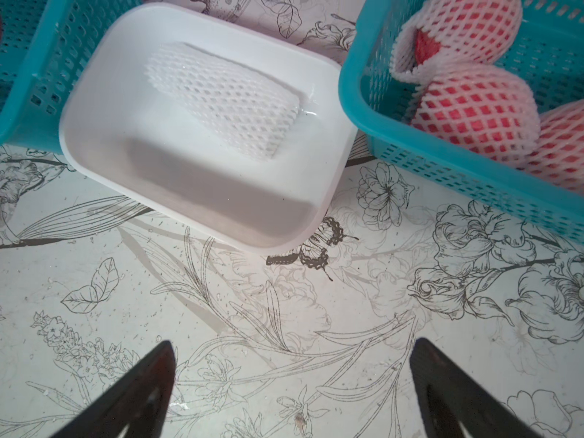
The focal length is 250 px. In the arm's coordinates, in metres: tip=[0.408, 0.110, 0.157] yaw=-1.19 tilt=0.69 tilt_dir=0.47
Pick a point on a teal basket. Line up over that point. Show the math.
Teal basket: pixel (579, 40)
Going straight down, the gripper lands at: (304, 307)
Gap right in the image: about 0.278 m
Gap up in the image: about 0.246 m
Image right, in the arm's axes = (cos(yaw), sin(yaw)) = (cos(-1.19), sin(-1.19)) = (0.372, -0.928)
Image up, in the arm's axes = (-sin(yaw), cos(yaw)) = (0.928, 0.372)
Move = gap right * image right + gap up * image up = 0.278 * (0.372, -0.928) + 0.246 * (0.928, 0.372) = (0.332, -0.166) m
Target = tip + move = (0.408, 0.110) + (0.332, -0.166) = (0.740, -0.056) m
Distance to move = sqrt(0.332^2 + (-0.166)^2) = 0.371 m
Lined up already (within 0.02 m)? 0.371 >= 0.02, so no
